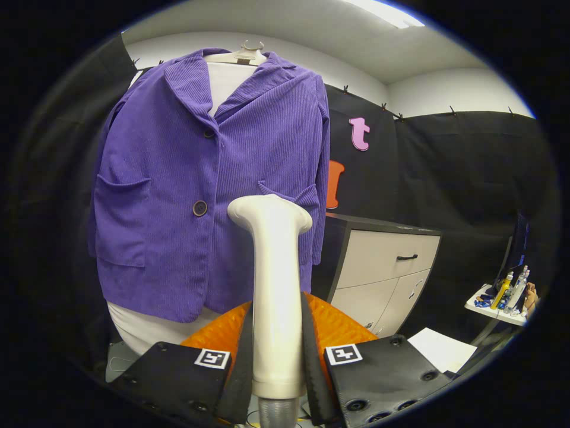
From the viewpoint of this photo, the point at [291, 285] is 0.121 metres away.
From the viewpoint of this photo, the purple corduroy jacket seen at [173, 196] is 0.236 metres away.
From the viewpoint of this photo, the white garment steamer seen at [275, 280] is 0.122 metres away.
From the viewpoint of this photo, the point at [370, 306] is 0.453 metres away.
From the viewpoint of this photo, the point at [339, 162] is 1.079 metres away.
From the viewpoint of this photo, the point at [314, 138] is 0.325 metres away.
